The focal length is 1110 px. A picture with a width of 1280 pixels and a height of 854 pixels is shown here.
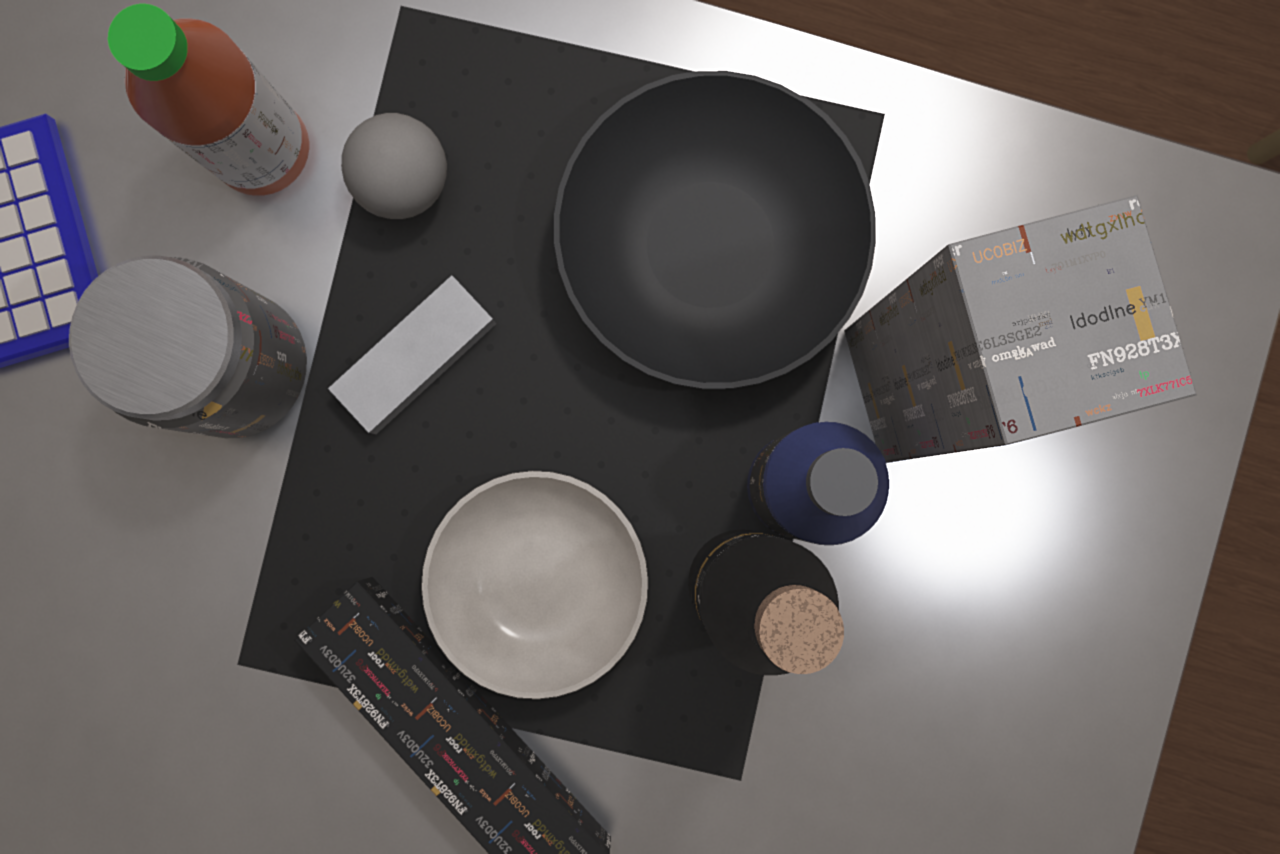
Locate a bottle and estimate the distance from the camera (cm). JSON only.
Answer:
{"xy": [820, 484], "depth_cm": 49.3}

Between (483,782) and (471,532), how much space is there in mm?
132

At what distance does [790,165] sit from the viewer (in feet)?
2.052

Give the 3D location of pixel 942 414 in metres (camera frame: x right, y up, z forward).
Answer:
(0.132, 0.005, 0.485)

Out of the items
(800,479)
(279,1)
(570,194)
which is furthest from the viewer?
(279,1)

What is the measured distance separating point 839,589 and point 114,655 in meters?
0.408

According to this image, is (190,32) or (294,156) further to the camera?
(294,156)

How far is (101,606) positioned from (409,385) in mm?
214

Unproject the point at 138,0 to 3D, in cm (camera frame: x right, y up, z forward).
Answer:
(-29.2, 24.8, 64.7)

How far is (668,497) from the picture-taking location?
62.8 centimetres

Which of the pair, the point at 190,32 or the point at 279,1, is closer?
the point at 190,32

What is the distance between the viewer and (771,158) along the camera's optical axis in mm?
628

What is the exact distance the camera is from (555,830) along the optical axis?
580 mm

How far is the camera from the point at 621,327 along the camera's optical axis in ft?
2.001

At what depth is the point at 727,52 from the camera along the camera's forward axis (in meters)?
0.645

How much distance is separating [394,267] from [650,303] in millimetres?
148

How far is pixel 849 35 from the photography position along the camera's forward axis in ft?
4.835

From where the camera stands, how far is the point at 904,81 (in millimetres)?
644
